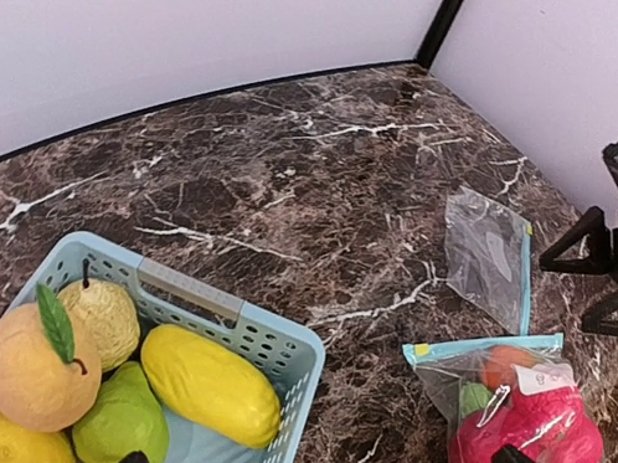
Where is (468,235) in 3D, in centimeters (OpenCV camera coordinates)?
(19.0, 0.3, 48.4)

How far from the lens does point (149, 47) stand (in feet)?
1.56

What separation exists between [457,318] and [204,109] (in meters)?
0.41

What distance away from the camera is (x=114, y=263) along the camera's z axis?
0.938ft

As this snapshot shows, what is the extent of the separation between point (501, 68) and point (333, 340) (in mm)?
667

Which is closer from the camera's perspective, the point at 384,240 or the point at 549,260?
the point at 549,260

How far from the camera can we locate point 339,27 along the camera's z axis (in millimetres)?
658

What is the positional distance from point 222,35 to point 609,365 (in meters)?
0.68

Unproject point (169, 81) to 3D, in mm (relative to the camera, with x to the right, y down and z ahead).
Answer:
(-189, -205, 534)

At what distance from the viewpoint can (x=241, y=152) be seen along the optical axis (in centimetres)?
50.5

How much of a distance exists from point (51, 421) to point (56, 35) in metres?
0.40

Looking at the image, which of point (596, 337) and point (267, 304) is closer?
point (267, 304)

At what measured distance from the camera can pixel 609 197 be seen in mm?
655

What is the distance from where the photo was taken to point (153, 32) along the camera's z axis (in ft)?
1.52

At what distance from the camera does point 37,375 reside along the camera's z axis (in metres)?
0.18

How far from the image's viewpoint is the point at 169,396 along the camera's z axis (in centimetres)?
26.9

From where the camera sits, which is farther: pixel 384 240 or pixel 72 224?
pixel 384 240
